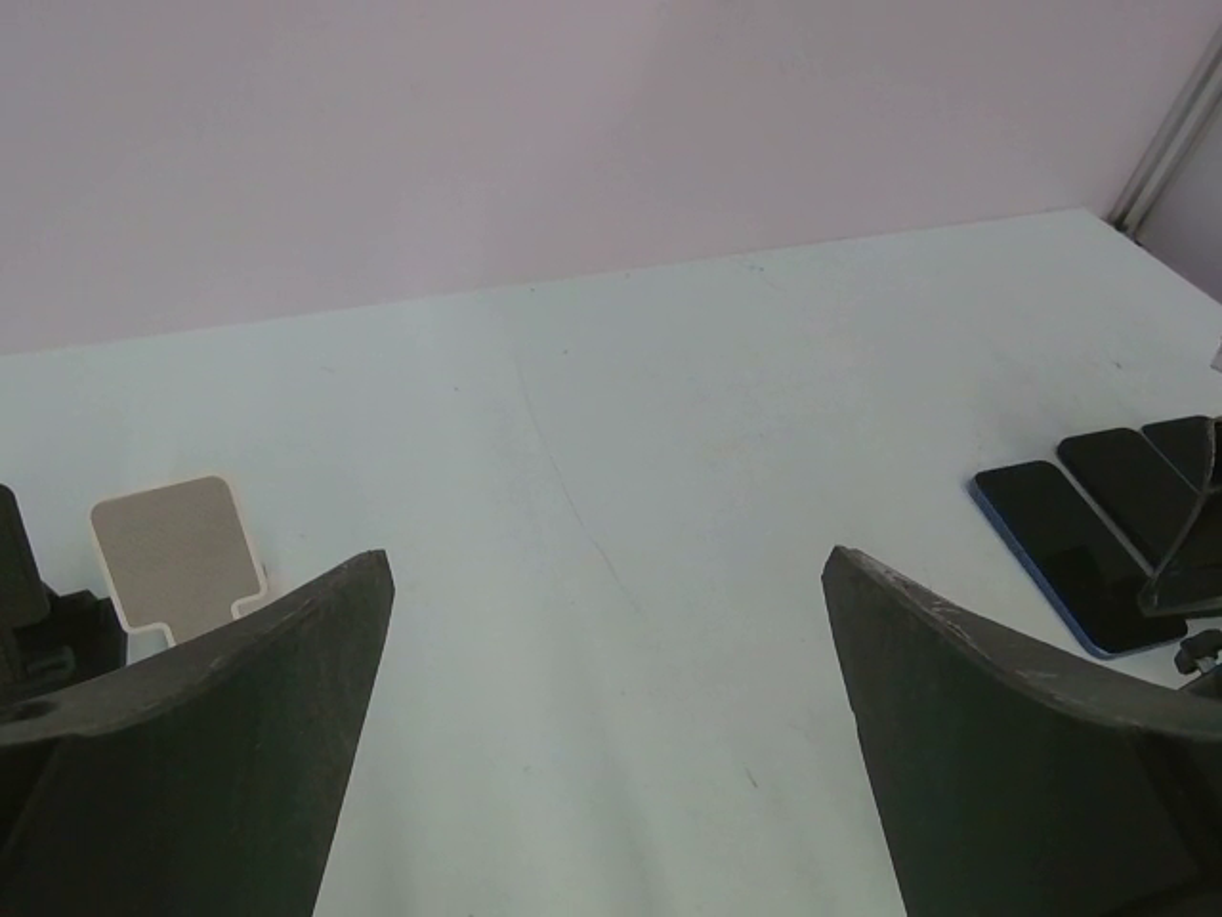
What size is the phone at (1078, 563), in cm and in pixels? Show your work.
Real span ~ 14.6 cm
Edges: (1004, 468), (1144, 648)
Span in the image = sqrt((1144 - 1004)**2 + (648 - 468)**2) = 228 px
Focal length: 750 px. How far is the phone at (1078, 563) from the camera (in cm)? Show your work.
Depth = focal length * real span / span in the image = 750 * 14.6 / 228 = 48.0 cm
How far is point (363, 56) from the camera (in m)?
0.50
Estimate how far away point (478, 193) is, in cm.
59.3
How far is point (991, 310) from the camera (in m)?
0.68
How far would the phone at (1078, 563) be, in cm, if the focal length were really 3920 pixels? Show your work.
Depth = focal length * real span / span in the image = 3920 * 14.6 / 228 = 251.0 cm
